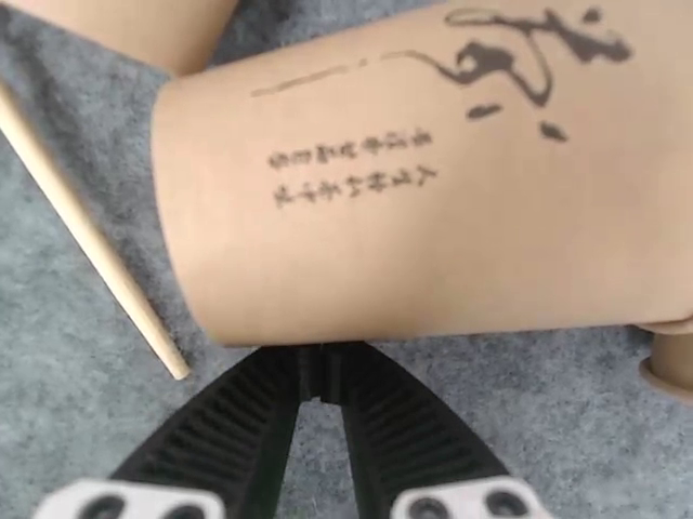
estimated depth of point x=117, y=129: 12.0 cm
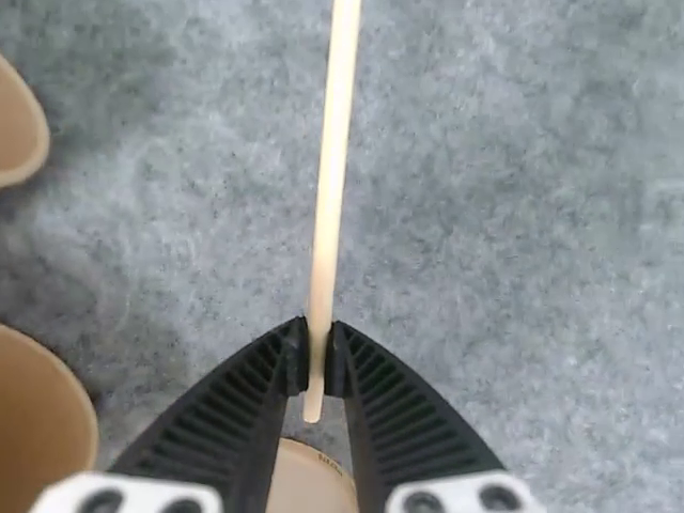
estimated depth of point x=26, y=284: 15.4 cm
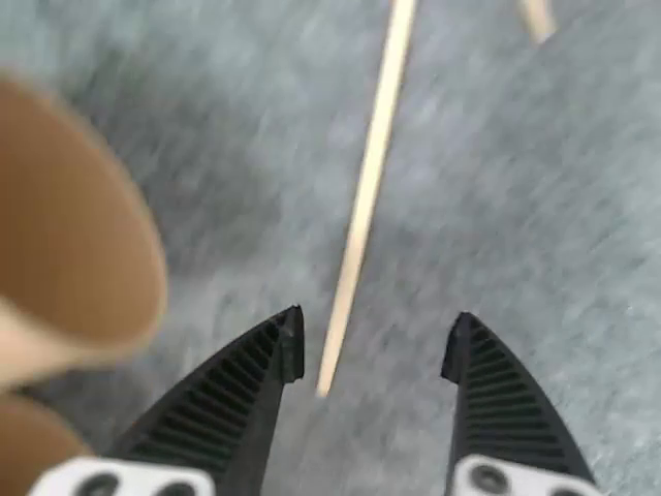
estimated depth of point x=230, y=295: 15.5 cm
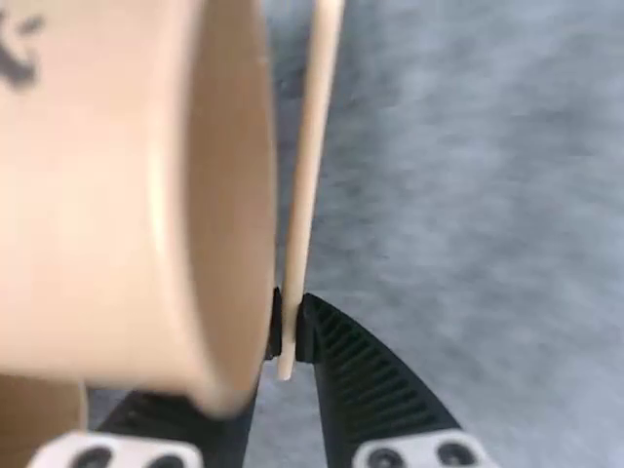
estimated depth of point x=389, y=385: 9.2 cm
